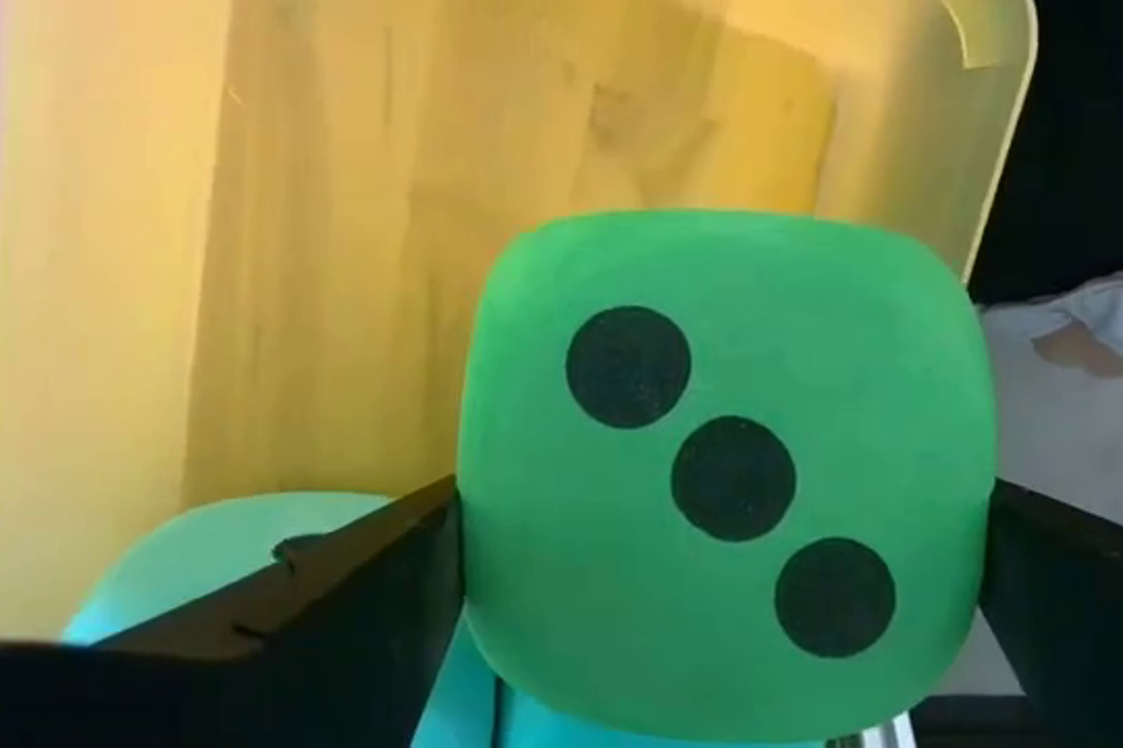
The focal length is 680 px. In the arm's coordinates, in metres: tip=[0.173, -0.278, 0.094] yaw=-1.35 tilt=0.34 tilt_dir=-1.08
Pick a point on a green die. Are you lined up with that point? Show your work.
Green die: at (728, 435)
Going straight down, the gripper lands at: (721, 497)
Gap right in the picture ~ -0.004 m
Gap up in the picture ~ 0.014 m
Picture right, in the arm's axes = (cos(yaw), sin(yaw)) = (cos(-1.35), sin(-1.35)) = (0.219, -0.976)
Picture up, in the arm's axes = (-sin(yaw), cos(yaw)) = (0.976, 0.219)
Move = gap right * picture right + gap up * picture up = -0.004 * (0.219, -0.976) + 0.014 * (0.976, 0.219) = (0.013, 0.007) m
Target = tip + move = (0.173, -0.278) + (0.013, 0.007) = (0.186, -0.271) m
Distance to move = sqrt(0.013**2 + 0.007**2) = 0.015 m
Lined up (within 0.02 m)? 0.015 < 0.02, so yes
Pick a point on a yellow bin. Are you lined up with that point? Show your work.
Yellow bin: at (275, 163)
Going straight down, the gripper lands at: (721, 497)
Gap right in the picture ~ -0.078 m
Gap up in the picture ~ 0.056 m
Picture right, in the arm's axes = (cos(yaw), sin(yaw)) = (cos(-1.35), sin(-1.35)) = (0.219, -0.976)
Picture up, in the arm's axes = (-sin(yaw), cos(yaw)) = (0.976, 0.219)
Move = gap right * picture right + gap up * picture up = -0.078 * (0.219, -0.976) + 0.056 * (0.976, 0.219) = (0.038, 0.088) m
Target = tip + move = (0.173, -0.278) + (0.038, 0.088) = (0.211, -0.190) m
Distance to move = sqrt(0.038**2 + 0.088**2) = 0.096 m
Lined up (within 0.02 m)? 0.096 >= 0.02, so no
